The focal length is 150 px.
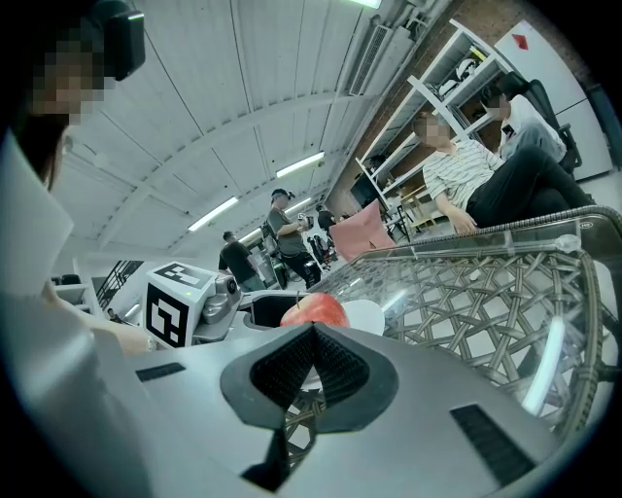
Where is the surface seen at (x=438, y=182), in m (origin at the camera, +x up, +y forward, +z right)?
(0.424, 0.712, 0.792)

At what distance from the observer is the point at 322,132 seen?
285.4 cm

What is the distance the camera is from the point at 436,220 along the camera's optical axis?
2319mm

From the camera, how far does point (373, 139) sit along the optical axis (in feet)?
9.62

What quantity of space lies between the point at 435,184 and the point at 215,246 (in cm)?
545.8

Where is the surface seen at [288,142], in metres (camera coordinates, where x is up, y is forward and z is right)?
(2.243, 2.655, -0.534)

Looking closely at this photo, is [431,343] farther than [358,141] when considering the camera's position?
No

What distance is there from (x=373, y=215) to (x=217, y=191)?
3111 millimetres

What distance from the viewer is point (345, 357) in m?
0.08

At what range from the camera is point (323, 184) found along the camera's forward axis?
17.152 feet

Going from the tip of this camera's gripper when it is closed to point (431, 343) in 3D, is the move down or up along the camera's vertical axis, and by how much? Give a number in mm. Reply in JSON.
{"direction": "down", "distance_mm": 40}

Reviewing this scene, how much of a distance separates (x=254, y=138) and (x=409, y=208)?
11.909 ft

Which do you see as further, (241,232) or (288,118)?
(241,232)

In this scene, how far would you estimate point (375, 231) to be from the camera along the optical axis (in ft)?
4.93

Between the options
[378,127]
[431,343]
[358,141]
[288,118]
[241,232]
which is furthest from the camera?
[241,232]

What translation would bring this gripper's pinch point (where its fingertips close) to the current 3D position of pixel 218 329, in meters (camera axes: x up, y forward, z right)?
(-0.024, 0.010, -0.085)

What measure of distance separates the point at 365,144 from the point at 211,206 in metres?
4.18

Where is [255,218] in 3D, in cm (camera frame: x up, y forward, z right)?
(110.1, 493.9, -207.6)

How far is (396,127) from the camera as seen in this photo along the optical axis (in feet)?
6.74

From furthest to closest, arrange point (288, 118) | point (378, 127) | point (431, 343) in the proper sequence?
1. point (378, 127)
2. point (288, 118)
3. point (431, 343)

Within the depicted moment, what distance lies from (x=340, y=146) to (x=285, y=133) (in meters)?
2.08

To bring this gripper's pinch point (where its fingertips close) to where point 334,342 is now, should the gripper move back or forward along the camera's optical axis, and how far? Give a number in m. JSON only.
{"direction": "back", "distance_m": 0.021}

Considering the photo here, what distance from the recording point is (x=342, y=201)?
5631 mm

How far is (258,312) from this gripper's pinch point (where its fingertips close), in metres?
0.11

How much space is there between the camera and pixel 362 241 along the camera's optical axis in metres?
1.50

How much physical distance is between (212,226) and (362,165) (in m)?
4.01

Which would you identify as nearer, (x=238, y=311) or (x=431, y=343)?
(x=431, y=343)
